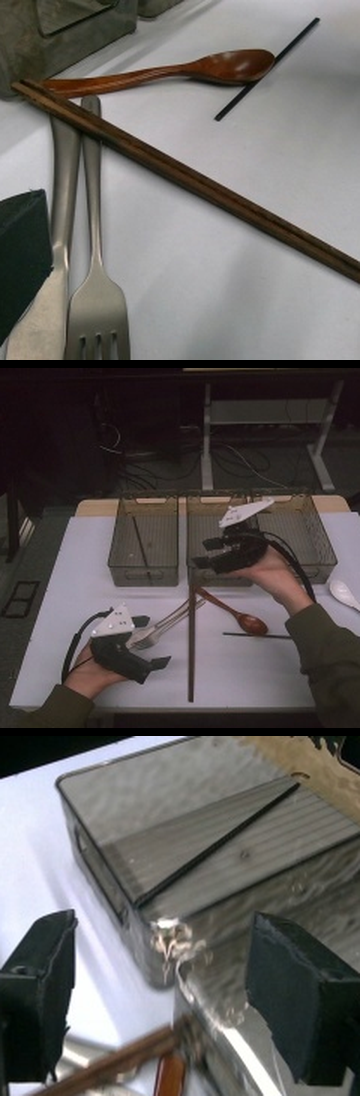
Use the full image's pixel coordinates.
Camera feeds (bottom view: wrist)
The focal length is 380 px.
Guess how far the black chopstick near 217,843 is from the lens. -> 13.2 inches
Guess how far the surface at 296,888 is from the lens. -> 9.2 inches
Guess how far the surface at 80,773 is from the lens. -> 10.7 inches
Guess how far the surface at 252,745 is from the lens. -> 13.8 inches
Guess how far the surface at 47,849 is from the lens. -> 13.0 inches
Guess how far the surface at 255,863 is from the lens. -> 12.7 inches
